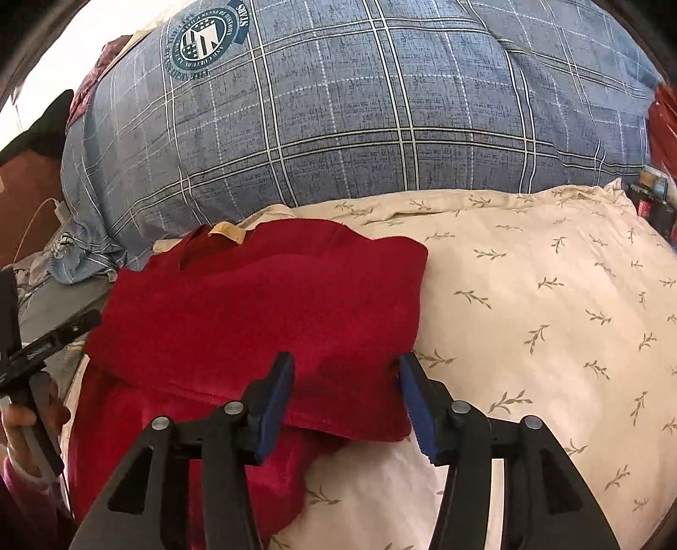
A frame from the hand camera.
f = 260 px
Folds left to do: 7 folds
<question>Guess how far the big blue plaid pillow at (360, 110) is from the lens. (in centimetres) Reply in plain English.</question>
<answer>The big blue plaid pillow at (360, 110) is at a depth of 24.0 centimeters.</answer>
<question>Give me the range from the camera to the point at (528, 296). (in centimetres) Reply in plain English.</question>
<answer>Along the camera's viewing axis, the point at (528, 296) is 15.4 centimeters out.</answer>
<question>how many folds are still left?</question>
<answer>7 folds</answer>
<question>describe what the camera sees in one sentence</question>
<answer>A black two-jaw gripper is reaching toward a folded red cloth item on cream leaf-print fabric, with a large blue plaid cushion-like object behind it and a hand holding a black device at the left.</answer>
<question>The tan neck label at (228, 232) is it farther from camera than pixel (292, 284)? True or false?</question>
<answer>true</answer>
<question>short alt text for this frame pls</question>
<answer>Gripper over folded red fabric</answer>
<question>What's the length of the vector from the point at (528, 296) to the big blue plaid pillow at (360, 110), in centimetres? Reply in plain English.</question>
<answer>A string stretched from the point at (528, 296) to the big blue plaid pillow at (360, 110) would measure 24.9 centimeters.</answer>
